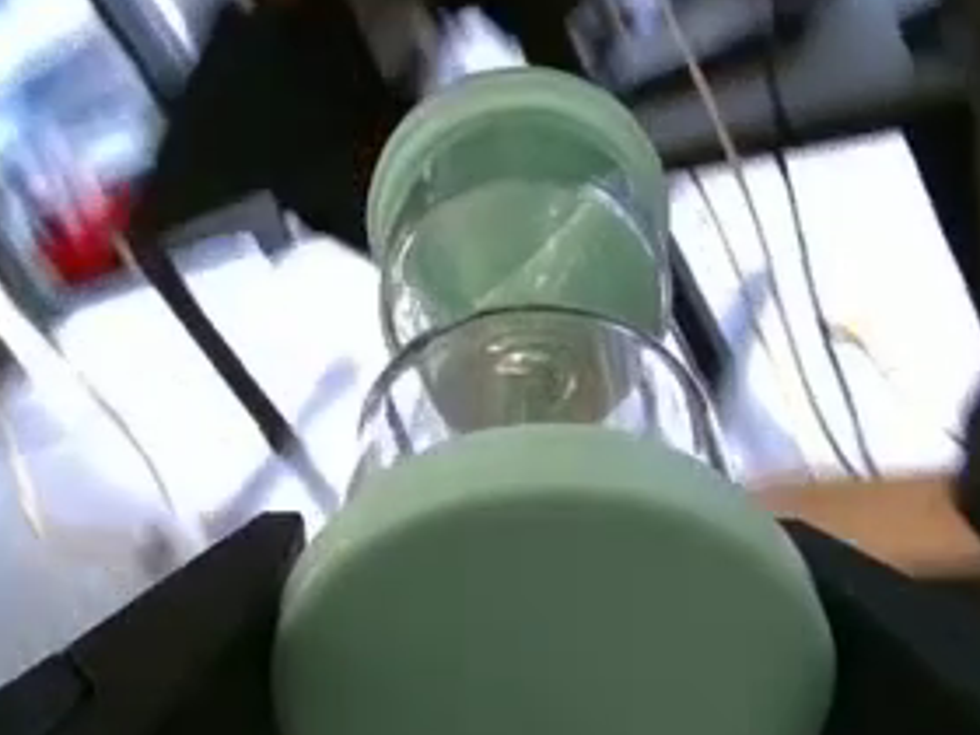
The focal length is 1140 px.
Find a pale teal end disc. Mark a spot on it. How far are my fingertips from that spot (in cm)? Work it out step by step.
Where the fingertips would meet: at (524, 566), depth ≈ 11.0 cm
Pale teal end disc: at (561, 656), depth ≈ 8.7 cm
Ahead = object depth - fingertip depth = 8.7 - 11.0 = -2.3 cm
Right of the fingertips ≈ 0.1 cm
Down from the fingertips ≈ 0.3 cm
Distance = sqrt(ahead^2 + right^2 + down^2) = sqrt((-2.3)^2 + 0.1^2 + 0.3^2) = 2.3 cm
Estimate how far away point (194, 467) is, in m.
3.416
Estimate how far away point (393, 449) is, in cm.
10.1
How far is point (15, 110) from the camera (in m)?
4.472
